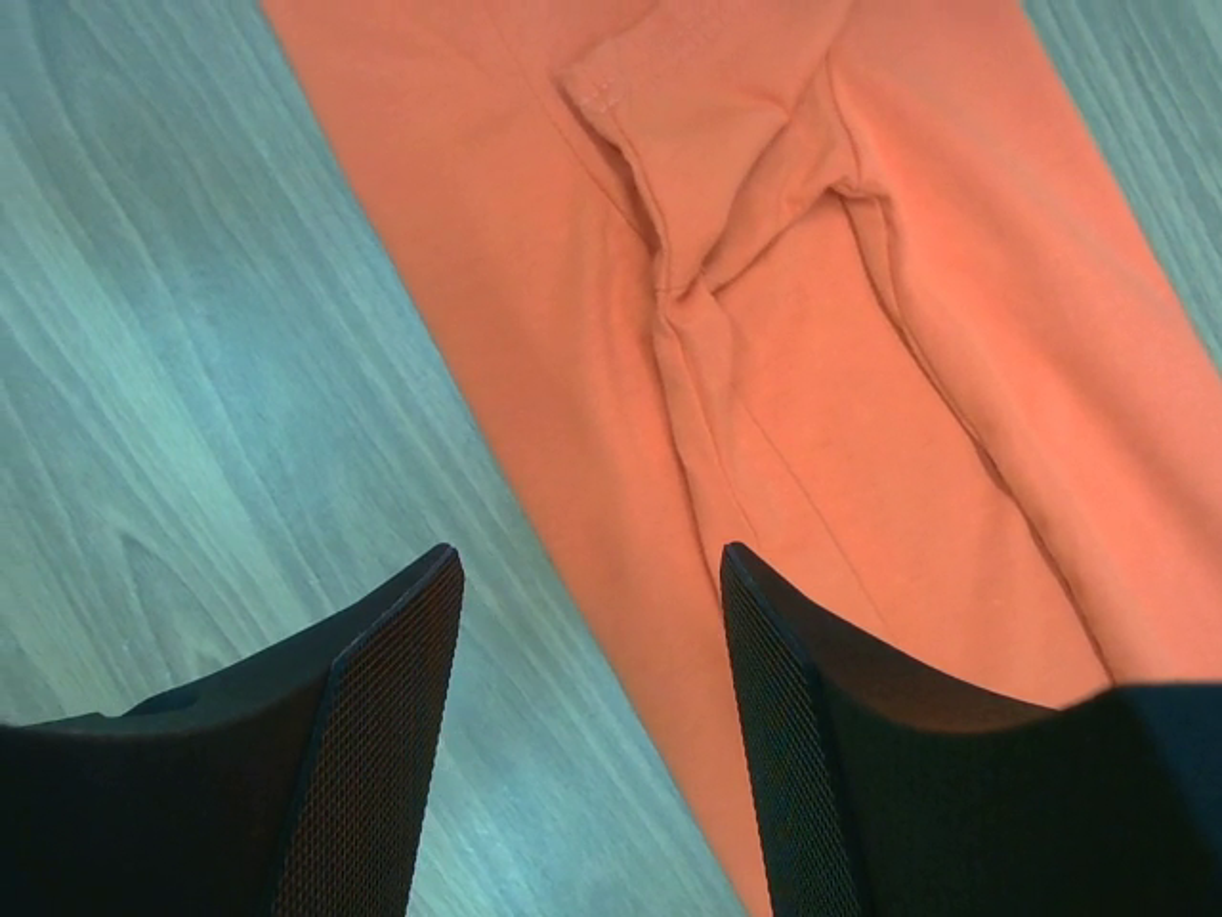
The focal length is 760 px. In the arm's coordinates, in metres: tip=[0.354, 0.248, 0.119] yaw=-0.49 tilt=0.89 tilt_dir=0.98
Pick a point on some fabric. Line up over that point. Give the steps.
Fabric: at (791, 277)
Where the gripper would land: (562, 527)
Error right in the image ≈ 0.077 m
Error up in the image ≈ 0.082 m
Image right, in the arm's axes = (cos(yaw), sin(yaw)) = (cos(-0.49), sin(-0.49)) = (0.882, -0.471)
Image up, in the arm's axes = (-sin(yaw), cos(yaw)) = (0.471, 0.882)
Move = error right * image right + error up * image up = 0.077 * (0.882, -0.471) + 0.082 * (0.471, 0.882) = (0.107, 0.036) m
Goal = tip + move = (0.354, 0.248) + (0.107, 0.036) = (0.461, 0.284) m
Length of the move = sqrt(0.107^2 + 0.036^2) = 0.113 m
Lined up before the move (within 0.02 m)? 0.113 >= 0.02, so no
